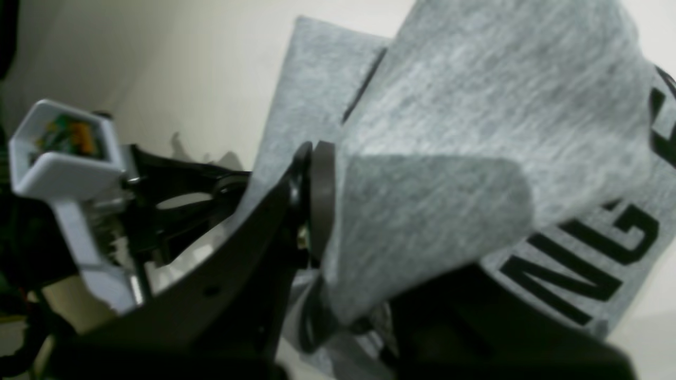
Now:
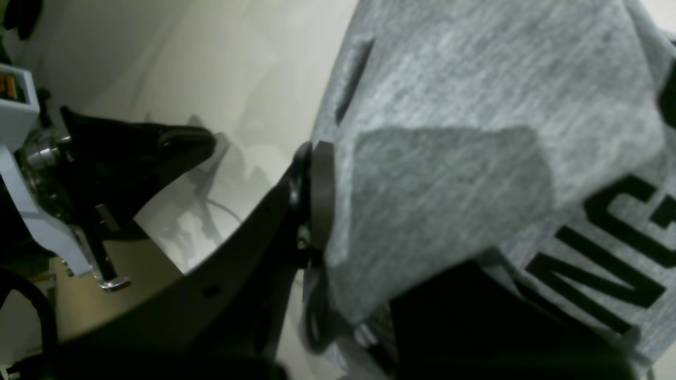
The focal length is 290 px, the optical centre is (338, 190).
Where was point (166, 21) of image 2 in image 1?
[130, 60]
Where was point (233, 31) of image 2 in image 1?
[191, 68]
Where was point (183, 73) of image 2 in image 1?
[147, 105]
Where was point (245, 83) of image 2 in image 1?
[203, 112]
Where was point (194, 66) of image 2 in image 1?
[156, 99]
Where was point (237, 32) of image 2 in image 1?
[195, 69]
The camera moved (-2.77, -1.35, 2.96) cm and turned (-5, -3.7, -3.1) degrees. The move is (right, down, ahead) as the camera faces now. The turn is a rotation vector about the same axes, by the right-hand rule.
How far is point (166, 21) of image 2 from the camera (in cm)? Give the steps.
Match in image 1: (130, 60)
Lens distortion: small
With the camera's turn undone = (130, 60) rotated by (5, 3.7, 3.1) degrees = (157, 24)
Disparity in x = 157 - 166 = -9 px, too small to triangulate
Depth ≈ 29.5 cm
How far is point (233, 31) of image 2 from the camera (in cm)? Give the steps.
Match in image 1: (191, 68)
Lens distortion: small
With the camera's turn undone = (191, 68) rotated by (5, 3.7, 3.1) degrees = (216, 34)
Disparity in x = 216 - 233 = -17 px
Pixels from centre = 216 - 338 = -122 px
Depth = (focal length * move right - pixels from centre * move ahead) / disparity = (290 * (-2.77) - (-122) * 2.96) / (-17) = (-803.3 - (-361.12)) / (-17) = -442.18 / (-17) = 26.0 cm
